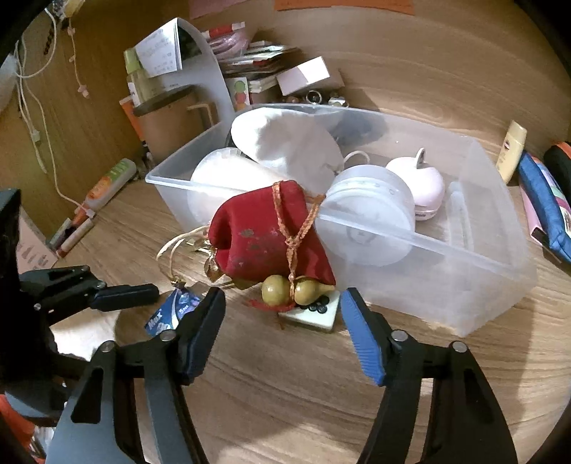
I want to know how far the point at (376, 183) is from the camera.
0.111 m

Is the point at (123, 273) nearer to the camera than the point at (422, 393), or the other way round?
The point at (422, 393)

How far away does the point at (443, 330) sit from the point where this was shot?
0.112 m

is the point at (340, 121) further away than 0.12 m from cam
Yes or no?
Yes

